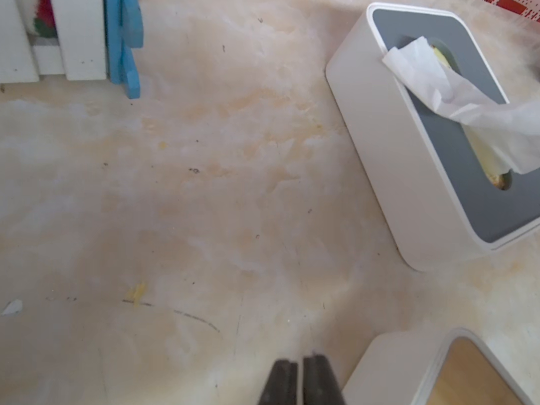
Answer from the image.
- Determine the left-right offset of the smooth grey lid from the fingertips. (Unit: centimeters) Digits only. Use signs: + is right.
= 13.3
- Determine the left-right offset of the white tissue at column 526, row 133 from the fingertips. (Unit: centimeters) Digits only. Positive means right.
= 13.1
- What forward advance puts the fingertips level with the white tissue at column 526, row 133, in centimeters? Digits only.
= 12.1
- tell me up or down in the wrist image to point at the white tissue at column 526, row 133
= up
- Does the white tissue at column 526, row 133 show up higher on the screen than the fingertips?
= yes
